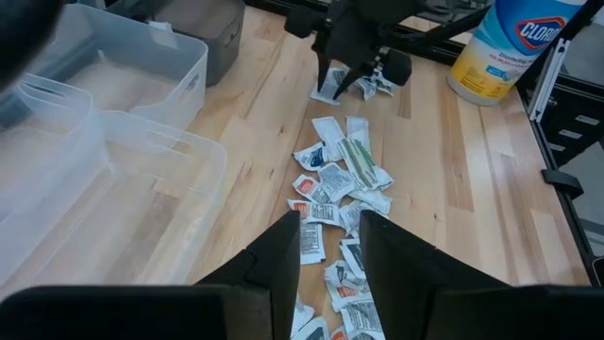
At what distance from the camera does the spot at column 112, row 234 appear?
about 30.2 centimetres
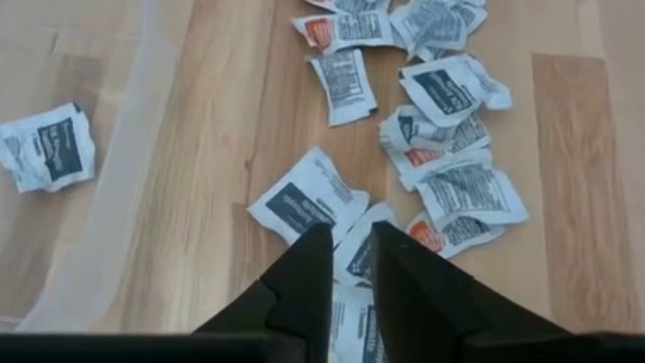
At what distance from the camera does the spot at column 630, row 65 appear?
about 28.3 centimetres
